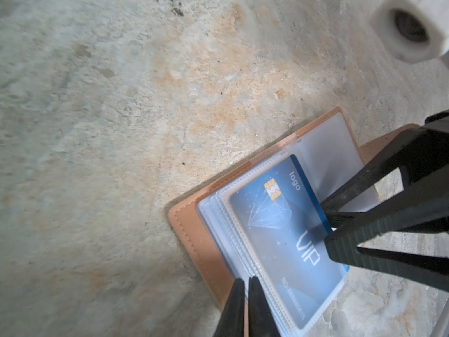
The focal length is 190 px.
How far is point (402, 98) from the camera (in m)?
0.23
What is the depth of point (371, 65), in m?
0.21
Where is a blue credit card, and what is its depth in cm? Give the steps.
Position in the image: (276, 207)
Opposite edges: (260, 175), (325, 300)
Size in pixels = √((325 - 260)² + (300 - 175)²) = 141 px
True size ≈ 8.1 cm
Distance = focal length × true size / size in pixels = 190 × 8.1 / 141 = 10.9 cm
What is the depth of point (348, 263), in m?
0.11
